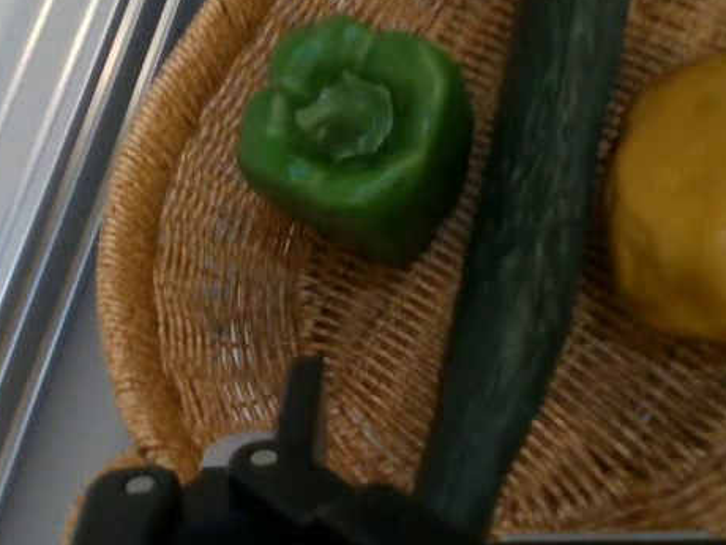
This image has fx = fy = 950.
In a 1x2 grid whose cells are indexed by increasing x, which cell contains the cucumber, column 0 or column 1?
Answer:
Column 1
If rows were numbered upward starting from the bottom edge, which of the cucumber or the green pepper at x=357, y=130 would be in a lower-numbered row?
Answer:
The cucumber
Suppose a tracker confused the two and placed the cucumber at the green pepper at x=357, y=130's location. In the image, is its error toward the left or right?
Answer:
Left
